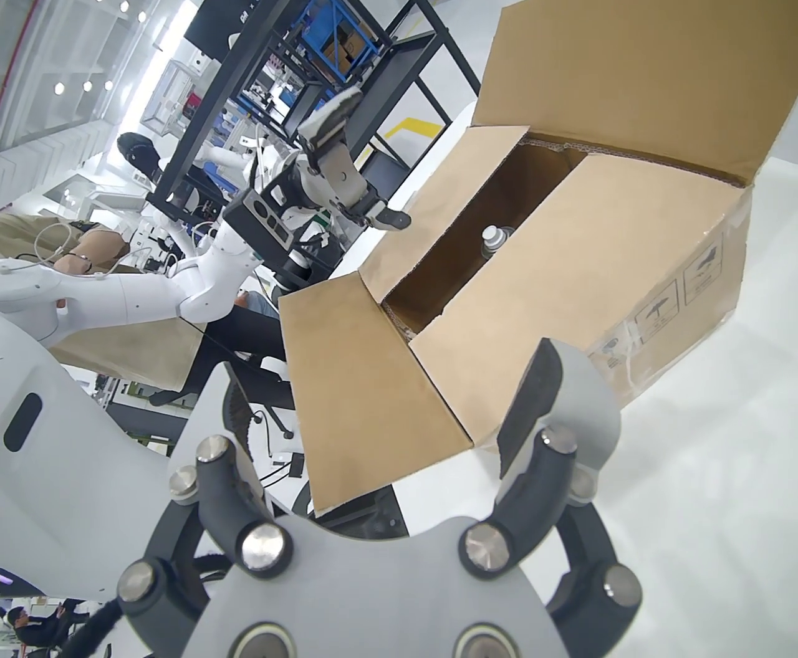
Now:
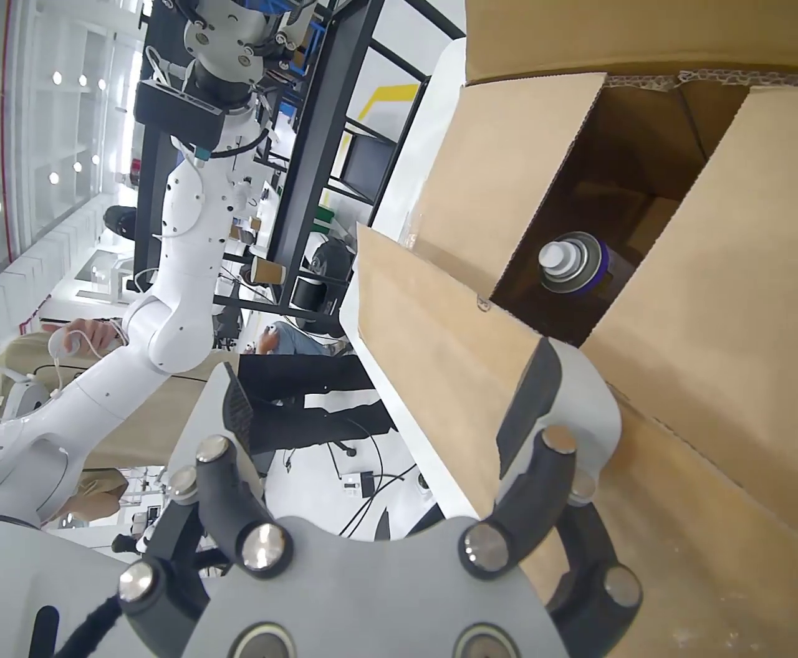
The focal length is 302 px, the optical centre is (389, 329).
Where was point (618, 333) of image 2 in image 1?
[506, 252]
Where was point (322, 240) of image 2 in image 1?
[319, 230]
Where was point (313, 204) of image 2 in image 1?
hidden
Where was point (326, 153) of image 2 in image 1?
[352, 148]
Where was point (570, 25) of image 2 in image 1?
[527, 109]
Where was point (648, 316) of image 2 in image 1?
[520, 244]
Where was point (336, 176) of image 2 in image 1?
hidden
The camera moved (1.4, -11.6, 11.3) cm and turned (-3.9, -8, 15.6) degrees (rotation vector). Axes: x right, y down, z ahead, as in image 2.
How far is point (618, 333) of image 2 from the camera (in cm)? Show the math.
Match in image 1: (506, 252)
Lens distortion: too large to triangulate
Estimated depth: about 12.5 cm
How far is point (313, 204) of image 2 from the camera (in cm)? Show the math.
Match in image 1: hidden, so can't triangulate
Estimated depth: about 72.4 cm
